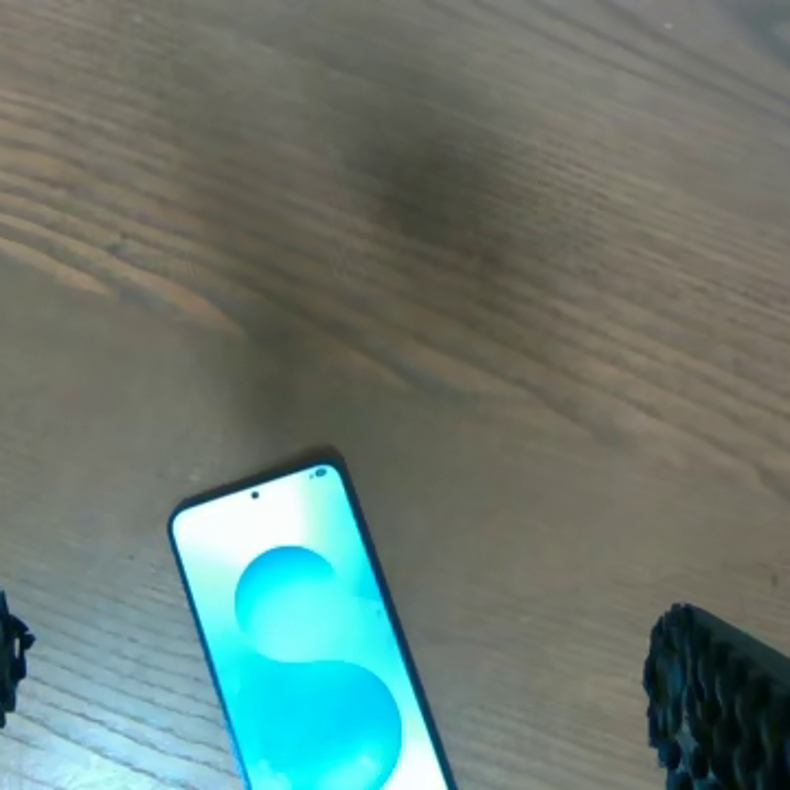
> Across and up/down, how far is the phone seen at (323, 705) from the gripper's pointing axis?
0.1 in left; 6.2 in down
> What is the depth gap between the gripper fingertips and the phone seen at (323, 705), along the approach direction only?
4.9 in
